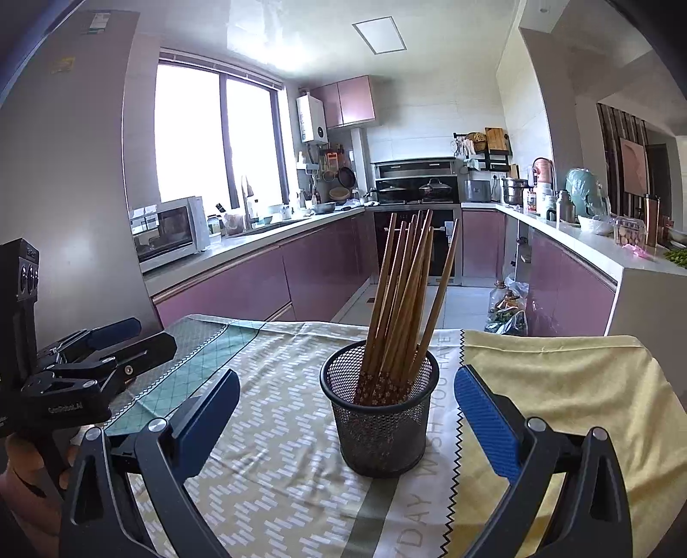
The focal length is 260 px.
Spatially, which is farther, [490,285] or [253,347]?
[490,285]

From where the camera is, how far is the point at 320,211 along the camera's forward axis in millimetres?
2123

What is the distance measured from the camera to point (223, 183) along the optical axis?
1677mm

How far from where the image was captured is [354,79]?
83.10 inches

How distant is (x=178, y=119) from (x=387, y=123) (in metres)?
2.168

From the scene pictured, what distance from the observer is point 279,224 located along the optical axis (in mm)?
1891

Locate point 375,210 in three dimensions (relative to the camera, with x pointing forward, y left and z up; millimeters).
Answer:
(2365, -285, 815)

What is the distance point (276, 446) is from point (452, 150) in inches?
116.67

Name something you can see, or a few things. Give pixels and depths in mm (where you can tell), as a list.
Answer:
- black mesh holder [380,423]
- cloth-covered counter [558,386]: 227 mm

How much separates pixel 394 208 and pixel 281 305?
1.518m

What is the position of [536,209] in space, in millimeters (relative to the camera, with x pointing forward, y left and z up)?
(1374, -1298, 596)

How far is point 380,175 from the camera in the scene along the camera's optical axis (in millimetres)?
2666

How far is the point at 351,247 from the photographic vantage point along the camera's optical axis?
89.47 inches

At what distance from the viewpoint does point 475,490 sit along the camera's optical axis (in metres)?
0.156

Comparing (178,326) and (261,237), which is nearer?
(178,326)

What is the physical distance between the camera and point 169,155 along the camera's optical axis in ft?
3.862

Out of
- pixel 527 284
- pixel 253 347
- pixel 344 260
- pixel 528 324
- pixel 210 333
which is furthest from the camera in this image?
pixel 344 260

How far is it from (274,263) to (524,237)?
1499 millimetres
